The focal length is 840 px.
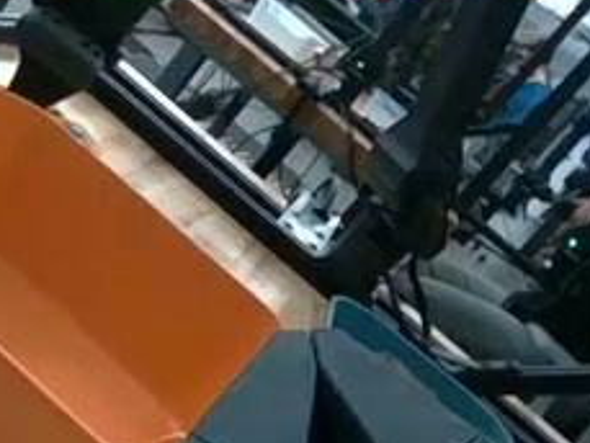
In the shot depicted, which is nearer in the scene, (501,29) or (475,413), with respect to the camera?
(475,413)

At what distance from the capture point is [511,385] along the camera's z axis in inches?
30.86

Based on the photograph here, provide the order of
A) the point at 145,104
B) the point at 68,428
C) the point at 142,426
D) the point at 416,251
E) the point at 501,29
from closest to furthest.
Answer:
the point at 68,428 → the point at 142,426 → the point at 501,29 → the point at 416,251 → the point at 145,104

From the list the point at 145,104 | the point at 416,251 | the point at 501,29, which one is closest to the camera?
the point at 501,29

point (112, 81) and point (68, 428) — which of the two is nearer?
point (68, 428)

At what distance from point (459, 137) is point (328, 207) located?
25.1cm

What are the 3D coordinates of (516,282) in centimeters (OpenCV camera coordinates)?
(60.4, 16.7, 233.2)

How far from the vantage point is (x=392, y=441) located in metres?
0.074

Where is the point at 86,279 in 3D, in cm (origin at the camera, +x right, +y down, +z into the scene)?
(-10.9, 3.0, 42.9)

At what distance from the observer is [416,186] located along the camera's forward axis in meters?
0.734

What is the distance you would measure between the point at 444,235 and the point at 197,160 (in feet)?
0.793

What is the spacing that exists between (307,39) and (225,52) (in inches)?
17.15

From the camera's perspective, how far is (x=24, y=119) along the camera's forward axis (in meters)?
0.419

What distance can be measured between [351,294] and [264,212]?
0.114m

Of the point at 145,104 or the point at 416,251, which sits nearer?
the point at 416,251

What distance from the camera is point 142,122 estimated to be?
798 millimetres

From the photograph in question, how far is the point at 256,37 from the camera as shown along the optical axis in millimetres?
2131

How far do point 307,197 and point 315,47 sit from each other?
145.2cm

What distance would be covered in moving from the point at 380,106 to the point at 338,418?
2227 mm

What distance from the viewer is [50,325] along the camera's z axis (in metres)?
0.415

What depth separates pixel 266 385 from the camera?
0.285 feet

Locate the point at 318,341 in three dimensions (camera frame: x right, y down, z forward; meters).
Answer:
(0.003, 0.015, 0.102)

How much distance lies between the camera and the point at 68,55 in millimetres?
492
